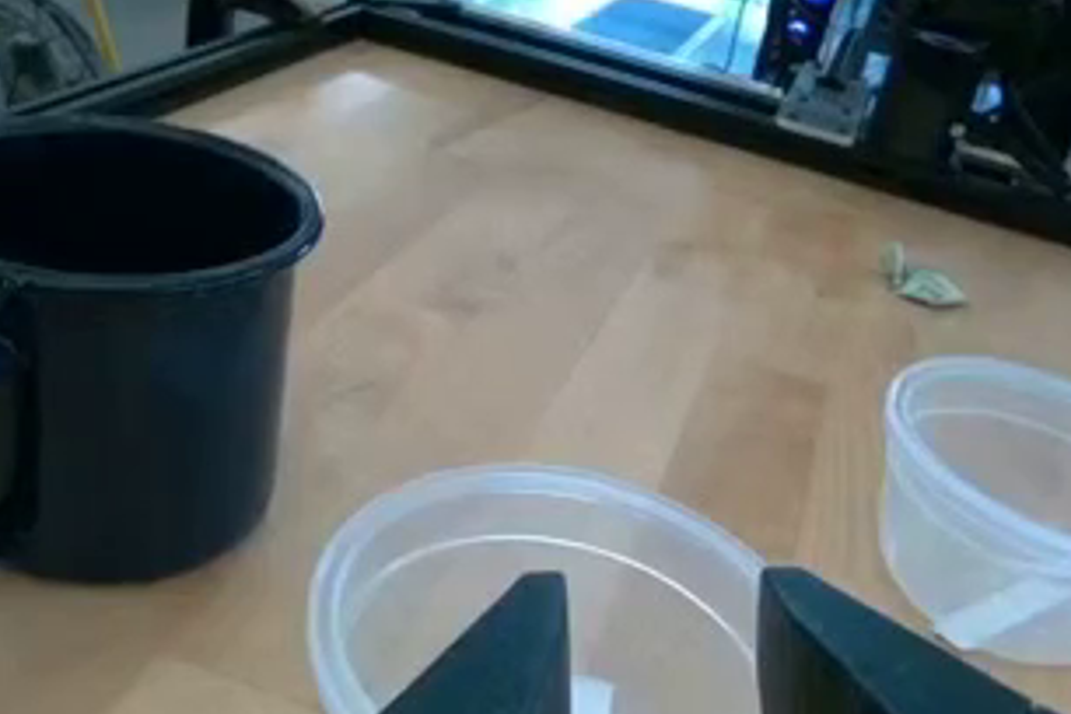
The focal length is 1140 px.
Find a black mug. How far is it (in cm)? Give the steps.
Pixel: (110, 236)
Edge pixels: (65, 577), (108, 121)
Apparent size = √((108 - 65)² + (577 - 121)²) = 458 px
Real size ≈ 12.7 cm
Depth = focal length · real size / apparent size = 1140 · 12.7 / 458 = 31.6 cm
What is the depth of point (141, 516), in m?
0.285
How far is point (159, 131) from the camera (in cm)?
32.0
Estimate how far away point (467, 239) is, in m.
0.520
